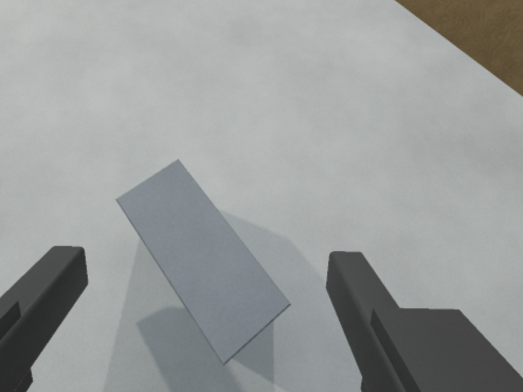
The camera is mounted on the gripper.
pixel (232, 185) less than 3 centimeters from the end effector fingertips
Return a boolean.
false
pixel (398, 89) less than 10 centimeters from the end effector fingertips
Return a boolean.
false
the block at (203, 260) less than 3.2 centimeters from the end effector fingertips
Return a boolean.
true
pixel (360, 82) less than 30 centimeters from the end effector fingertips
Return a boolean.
true
